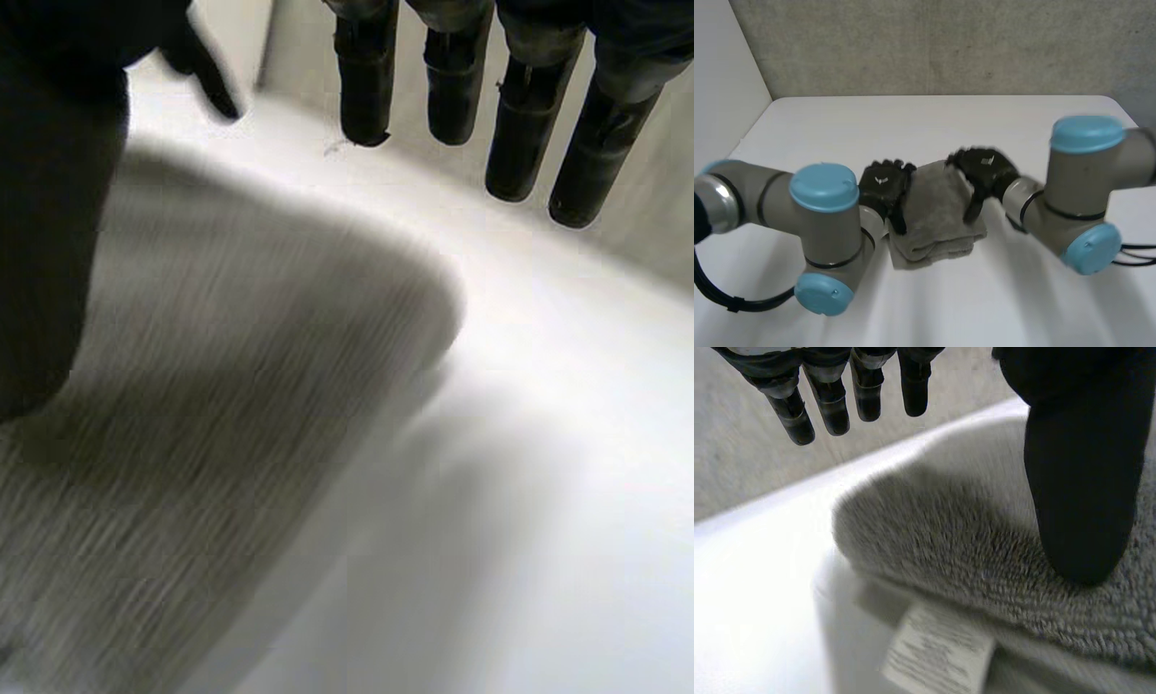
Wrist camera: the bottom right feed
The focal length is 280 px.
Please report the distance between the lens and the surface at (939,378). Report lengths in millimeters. I'd say 686mm.
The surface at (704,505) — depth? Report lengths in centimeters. 54cm or so.
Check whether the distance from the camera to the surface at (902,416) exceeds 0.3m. yes
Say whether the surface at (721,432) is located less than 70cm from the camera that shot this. yes
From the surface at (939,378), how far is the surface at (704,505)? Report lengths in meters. Best guess: 0.58m.
